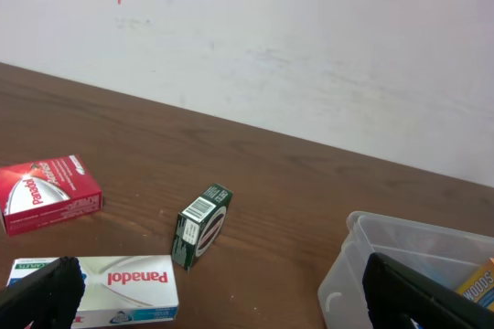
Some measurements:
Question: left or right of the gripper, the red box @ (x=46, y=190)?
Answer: left

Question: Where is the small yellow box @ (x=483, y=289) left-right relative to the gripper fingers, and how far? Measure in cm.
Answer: 25.7 cm right

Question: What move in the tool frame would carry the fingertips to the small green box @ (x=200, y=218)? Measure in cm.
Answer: 1.3 cm left, 8.5 cm down, 14.3 cm forward

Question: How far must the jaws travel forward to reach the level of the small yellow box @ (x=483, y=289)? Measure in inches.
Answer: 5.2 in

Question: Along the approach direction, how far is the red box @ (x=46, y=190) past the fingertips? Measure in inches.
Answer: 7.0 in

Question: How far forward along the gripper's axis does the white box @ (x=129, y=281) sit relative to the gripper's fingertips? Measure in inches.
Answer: 3.9 in

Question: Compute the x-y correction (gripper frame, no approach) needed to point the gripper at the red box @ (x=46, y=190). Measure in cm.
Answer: 16.6 cm left, 7.7 cm down

